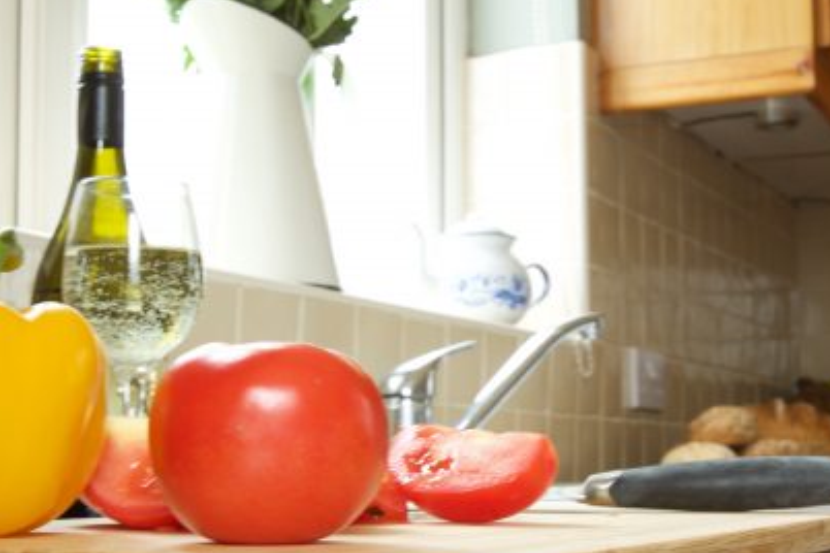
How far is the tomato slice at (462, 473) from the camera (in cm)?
81.8
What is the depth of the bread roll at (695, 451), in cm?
174.3
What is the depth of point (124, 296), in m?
0.911
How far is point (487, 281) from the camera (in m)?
1.789
